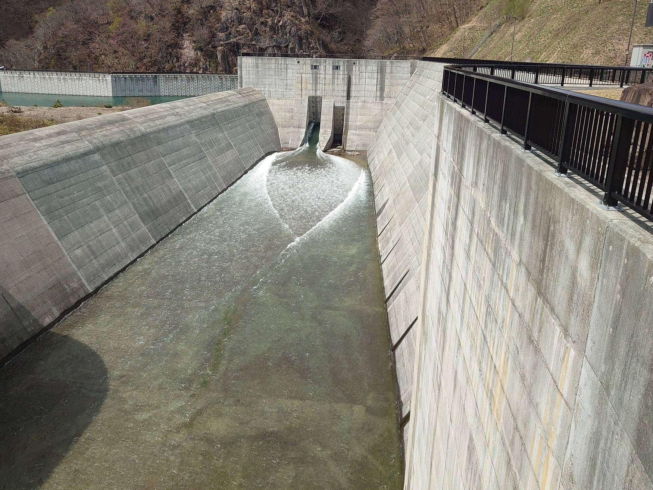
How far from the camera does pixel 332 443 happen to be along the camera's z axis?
11.7 metres

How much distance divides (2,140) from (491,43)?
54.5 metres

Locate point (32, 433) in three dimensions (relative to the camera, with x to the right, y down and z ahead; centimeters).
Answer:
(-663, 424, 1172)

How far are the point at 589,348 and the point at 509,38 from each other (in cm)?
5936

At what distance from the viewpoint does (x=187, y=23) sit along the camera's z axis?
76.6 m

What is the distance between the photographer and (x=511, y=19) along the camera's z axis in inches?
2384

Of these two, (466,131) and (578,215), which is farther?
(466,131)

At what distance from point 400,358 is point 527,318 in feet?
32.4

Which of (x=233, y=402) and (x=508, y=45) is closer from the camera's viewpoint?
(x=233, y=402)

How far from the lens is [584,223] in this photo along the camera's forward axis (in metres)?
3.39

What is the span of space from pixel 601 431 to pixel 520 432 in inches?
57.2

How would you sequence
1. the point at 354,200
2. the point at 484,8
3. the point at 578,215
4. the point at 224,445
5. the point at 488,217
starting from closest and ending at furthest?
the point at 578,215 → the point at 488,217 → the point at 224,445 → the point at 354,200 → the point at 484,8

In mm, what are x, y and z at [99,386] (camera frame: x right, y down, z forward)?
(-5751, 3595, 13202)

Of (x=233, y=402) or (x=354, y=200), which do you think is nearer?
(x=233, y=402)

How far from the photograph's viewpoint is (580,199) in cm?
354

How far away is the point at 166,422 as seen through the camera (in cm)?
1216

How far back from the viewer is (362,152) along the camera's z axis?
41.6 m

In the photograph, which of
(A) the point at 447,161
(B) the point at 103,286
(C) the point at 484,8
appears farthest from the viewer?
(C) the point at 484,8

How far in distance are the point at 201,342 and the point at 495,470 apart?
11515 mm

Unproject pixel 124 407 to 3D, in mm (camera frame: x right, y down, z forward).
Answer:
(-4869, 3915, 12578)

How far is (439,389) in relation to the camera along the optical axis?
805cm

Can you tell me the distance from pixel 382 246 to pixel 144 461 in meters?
12.6

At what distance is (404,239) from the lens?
1840 cm
